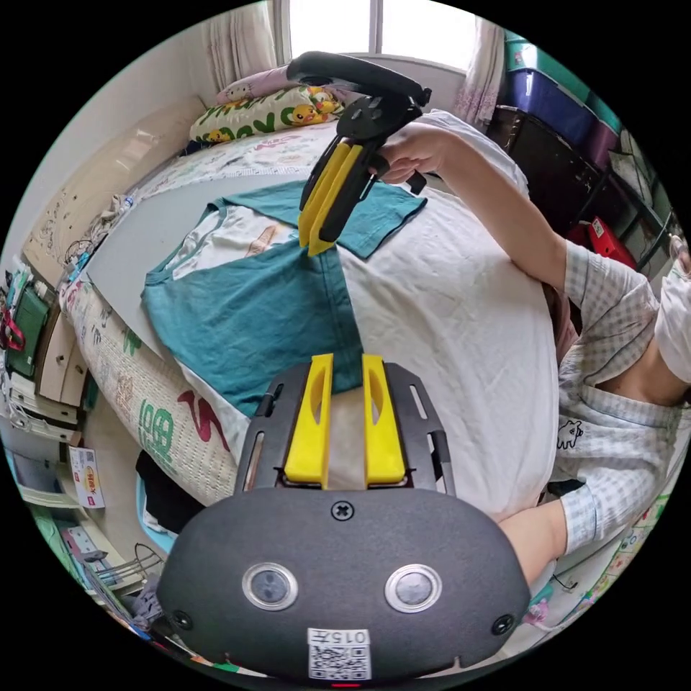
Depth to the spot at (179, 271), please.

From the lens, the spot at (179, 271) is about 30.4 cm away.

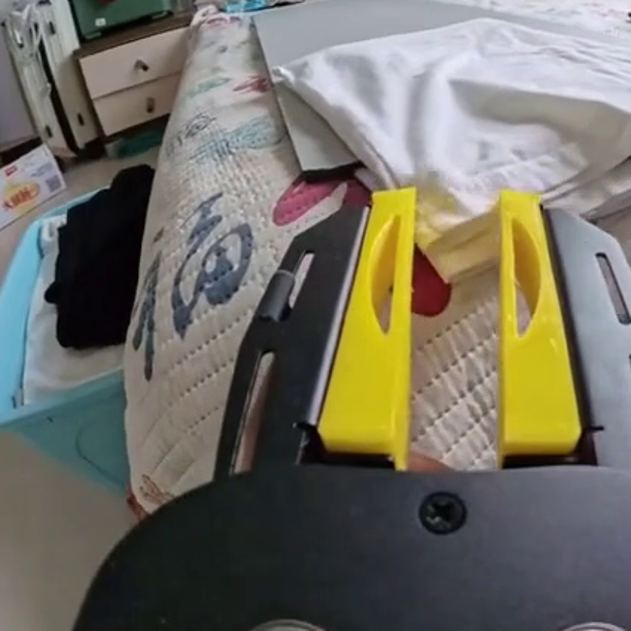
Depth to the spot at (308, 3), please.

From the lens, the spot at (308, 3) is about 157.9 cm away.

